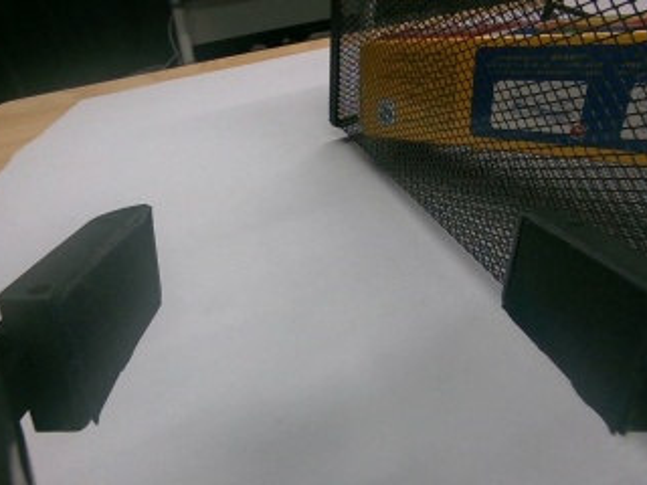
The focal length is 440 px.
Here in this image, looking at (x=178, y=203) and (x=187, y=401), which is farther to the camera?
(x=178, y=203)

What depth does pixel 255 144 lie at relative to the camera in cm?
30.2

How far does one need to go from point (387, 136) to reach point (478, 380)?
5.88 inches

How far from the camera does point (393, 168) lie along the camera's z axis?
10.51 inches

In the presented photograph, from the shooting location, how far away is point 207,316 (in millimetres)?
196

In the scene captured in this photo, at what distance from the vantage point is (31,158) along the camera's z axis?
0.29 metres

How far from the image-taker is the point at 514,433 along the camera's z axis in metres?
0.16

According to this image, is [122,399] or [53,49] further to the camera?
[53,49]

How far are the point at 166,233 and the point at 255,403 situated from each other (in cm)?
11.4

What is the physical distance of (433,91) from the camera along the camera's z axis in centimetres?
23.0

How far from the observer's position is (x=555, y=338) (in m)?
0.09

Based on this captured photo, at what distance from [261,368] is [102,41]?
181.3 cm

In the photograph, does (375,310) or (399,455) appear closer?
(399,455)

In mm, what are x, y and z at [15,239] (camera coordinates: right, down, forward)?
(-170, -2, 233)

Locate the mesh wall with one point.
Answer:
[583,172]

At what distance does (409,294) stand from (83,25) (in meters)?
1.80

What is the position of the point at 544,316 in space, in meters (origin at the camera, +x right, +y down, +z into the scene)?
(0.046, 0.015, 0.093)

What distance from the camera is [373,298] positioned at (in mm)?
204
